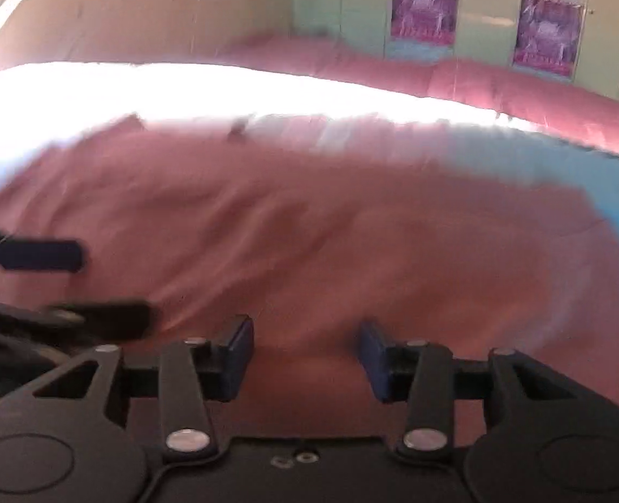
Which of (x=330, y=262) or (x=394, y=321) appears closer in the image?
(x=394, y=321)

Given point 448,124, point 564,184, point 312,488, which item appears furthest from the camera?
point 448,124

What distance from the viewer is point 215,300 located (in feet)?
0.662

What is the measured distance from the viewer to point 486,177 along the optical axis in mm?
305

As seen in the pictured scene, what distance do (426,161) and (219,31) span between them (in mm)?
1626

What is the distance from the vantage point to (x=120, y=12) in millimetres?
1032

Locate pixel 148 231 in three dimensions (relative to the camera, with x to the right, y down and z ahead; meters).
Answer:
(-0.105, -0.012, 0.248)

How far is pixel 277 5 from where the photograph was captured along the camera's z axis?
202.1 centimetres

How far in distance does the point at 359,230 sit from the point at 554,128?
105.5cm

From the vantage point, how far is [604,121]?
1.101 metres

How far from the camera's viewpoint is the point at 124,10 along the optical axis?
1.044 m

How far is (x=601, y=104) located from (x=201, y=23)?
172.9 cm

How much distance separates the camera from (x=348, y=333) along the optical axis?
18.8cm

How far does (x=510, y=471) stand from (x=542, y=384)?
0.033 meters

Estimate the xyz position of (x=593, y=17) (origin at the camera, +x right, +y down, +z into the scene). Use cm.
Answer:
(171.2, -138.2, 165.8)

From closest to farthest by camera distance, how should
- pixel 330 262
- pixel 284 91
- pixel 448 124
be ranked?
pixel 330 262 → pixel 448 124 → pixel 284 91

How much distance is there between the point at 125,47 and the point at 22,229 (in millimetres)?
1153

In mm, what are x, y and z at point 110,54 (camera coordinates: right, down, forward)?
(-643, -625, 1067)

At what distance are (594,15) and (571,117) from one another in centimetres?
139.9

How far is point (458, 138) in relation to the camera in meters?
0.361

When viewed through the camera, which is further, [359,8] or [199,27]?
[359,8]

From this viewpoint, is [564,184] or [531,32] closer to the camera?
[564,184]

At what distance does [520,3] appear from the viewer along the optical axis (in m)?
1.799
